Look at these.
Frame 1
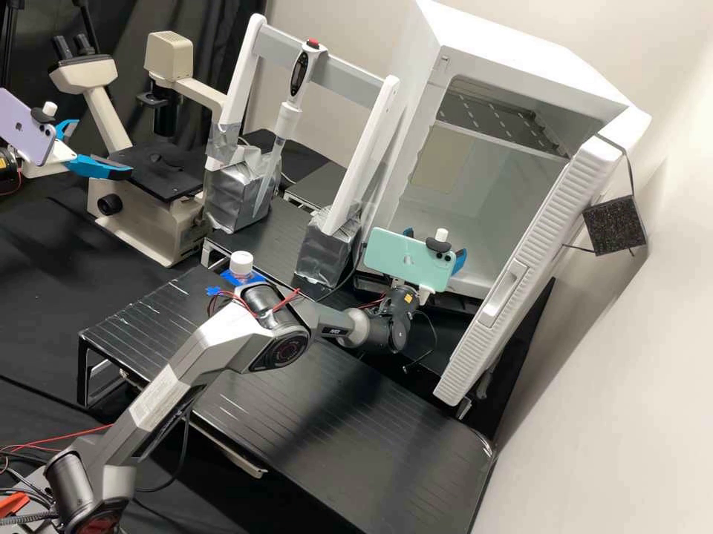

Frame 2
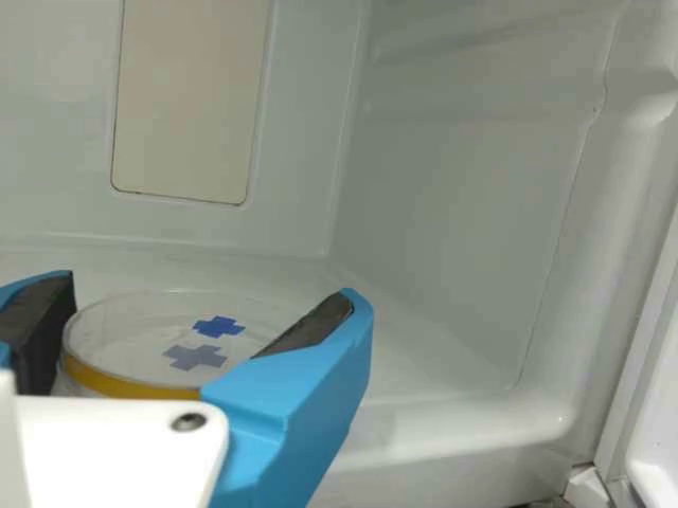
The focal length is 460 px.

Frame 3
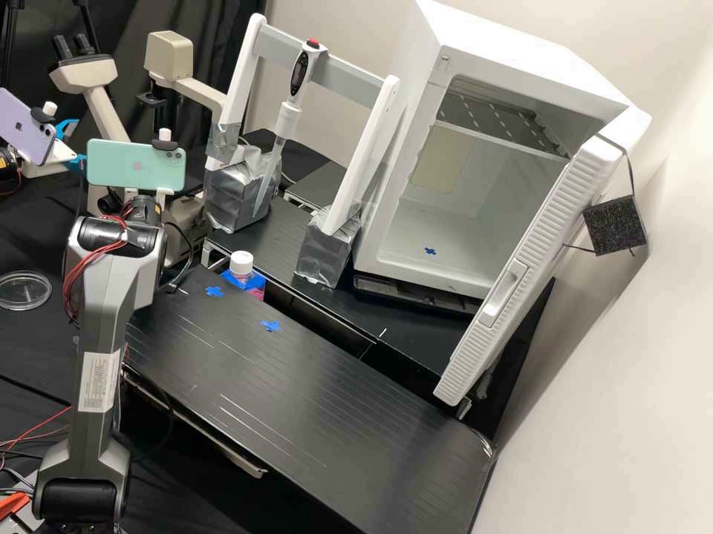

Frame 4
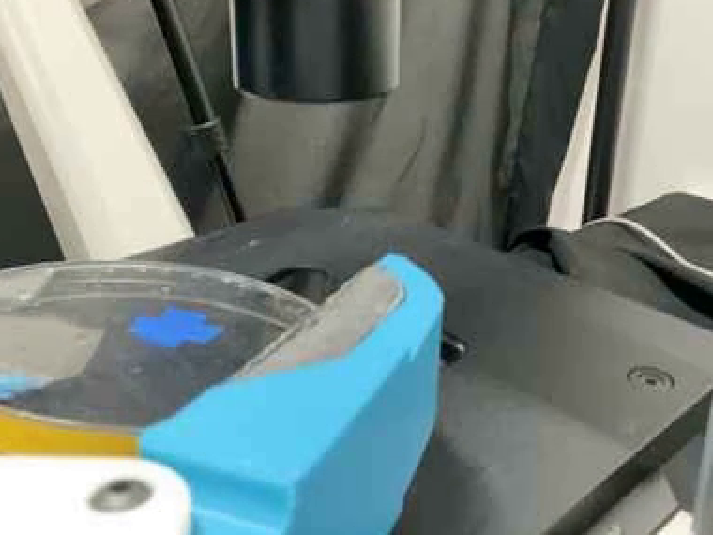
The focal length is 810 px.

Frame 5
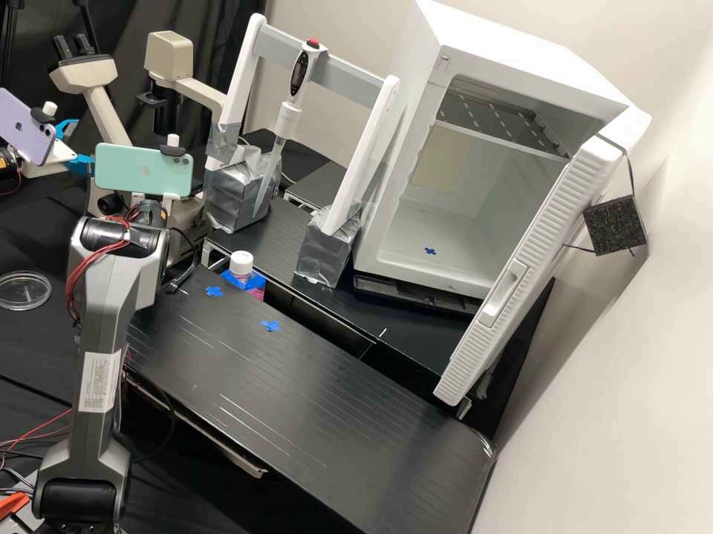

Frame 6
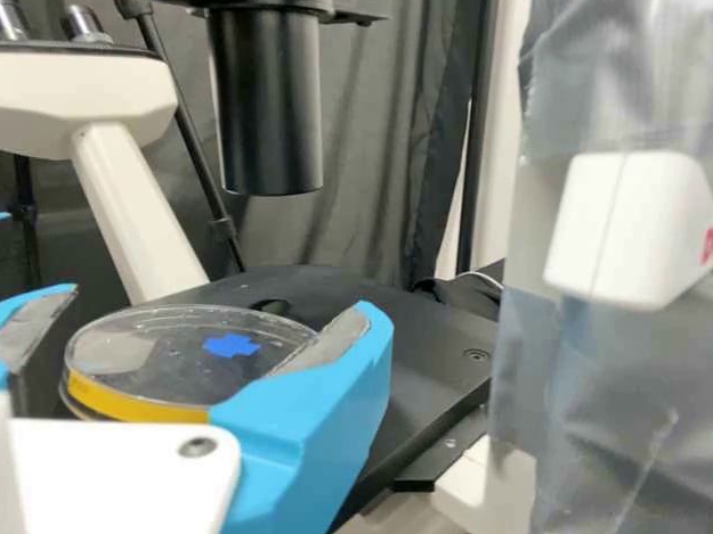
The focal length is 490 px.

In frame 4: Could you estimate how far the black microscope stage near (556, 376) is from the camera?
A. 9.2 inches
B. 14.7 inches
A. 9.2 inches
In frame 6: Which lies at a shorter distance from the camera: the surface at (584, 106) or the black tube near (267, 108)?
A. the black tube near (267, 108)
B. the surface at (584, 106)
B. the surface at (584, 106)
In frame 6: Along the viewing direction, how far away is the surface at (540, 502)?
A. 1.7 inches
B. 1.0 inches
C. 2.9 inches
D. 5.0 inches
D. 5.0 inches
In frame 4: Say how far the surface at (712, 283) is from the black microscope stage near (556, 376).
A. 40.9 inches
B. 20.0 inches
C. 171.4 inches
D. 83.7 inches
B. 20.0 inches
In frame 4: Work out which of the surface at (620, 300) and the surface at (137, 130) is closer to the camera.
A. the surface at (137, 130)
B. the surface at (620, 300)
B. the surface at (620, 300)
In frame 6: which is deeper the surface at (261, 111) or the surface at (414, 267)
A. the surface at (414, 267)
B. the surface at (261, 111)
A. the surface at (414, 267)
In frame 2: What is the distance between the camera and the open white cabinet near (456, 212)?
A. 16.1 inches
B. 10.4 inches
B. 10.4 inches
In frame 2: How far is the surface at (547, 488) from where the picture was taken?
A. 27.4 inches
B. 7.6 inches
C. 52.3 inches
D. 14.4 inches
B. 7.6 inches
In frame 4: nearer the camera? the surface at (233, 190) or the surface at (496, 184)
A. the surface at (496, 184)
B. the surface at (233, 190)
B. the surface at (233, 190)
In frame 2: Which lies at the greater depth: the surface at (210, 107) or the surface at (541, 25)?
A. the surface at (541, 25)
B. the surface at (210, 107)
B. the surface at (210, 107)
